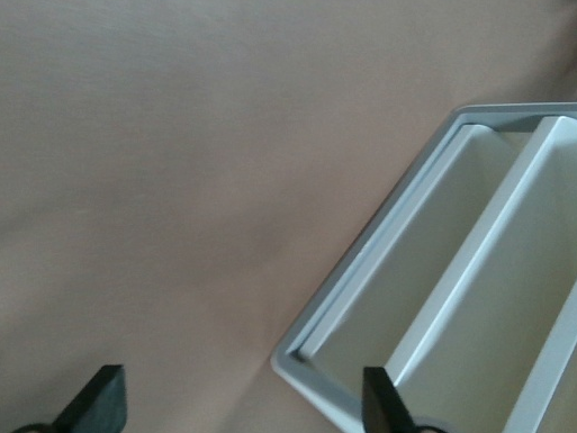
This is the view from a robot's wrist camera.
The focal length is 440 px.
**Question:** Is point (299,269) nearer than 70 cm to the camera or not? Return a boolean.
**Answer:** true

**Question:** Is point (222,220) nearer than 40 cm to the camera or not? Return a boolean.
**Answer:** true

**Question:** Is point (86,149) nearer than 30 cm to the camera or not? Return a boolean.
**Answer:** true

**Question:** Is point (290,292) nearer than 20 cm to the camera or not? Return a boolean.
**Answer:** false

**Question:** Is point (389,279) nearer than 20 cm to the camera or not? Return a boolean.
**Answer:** false

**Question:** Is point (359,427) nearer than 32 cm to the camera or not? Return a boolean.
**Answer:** true

